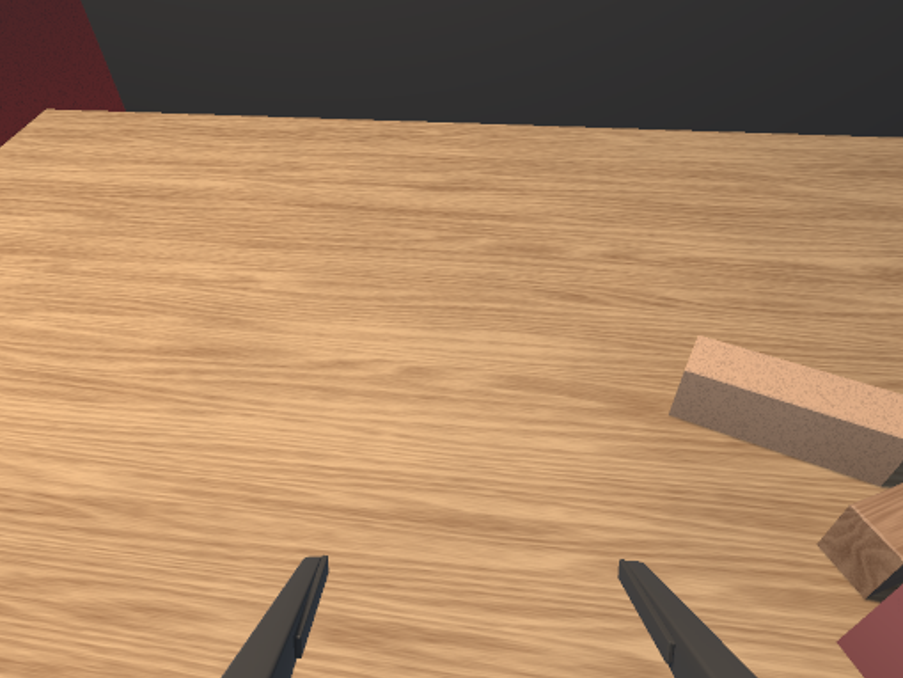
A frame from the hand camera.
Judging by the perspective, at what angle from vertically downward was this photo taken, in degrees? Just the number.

46

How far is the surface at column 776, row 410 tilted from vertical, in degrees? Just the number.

0

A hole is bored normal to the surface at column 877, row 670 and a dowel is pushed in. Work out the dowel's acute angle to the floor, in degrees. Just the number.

0

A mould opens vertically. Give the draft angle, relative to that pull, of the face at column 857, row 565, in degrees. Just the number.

0

